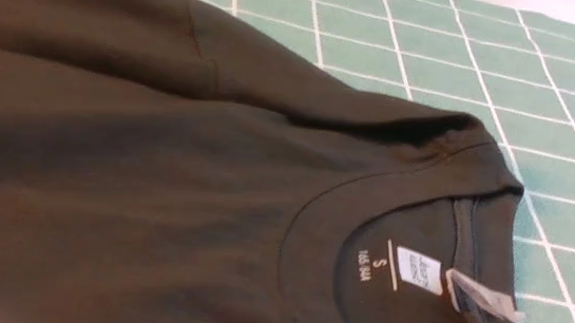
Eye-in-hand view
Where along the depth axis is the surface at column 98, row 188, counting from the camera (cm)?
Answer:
That's 37.2 cm.
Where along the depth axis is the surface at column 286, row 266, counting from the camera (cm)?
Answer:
That's 36.6 cm.
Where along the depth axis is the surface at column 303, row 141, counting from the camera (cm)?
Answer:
That's 44.0 cm.
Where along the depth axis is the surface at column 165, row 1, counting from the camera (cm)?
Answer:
That's 50.1 cm.
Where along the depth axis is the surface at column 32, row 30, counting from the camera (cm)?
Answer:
That's 44.6 cm.
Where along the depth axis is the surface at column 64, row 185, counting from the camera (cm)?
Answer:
That's 36.6 cm.
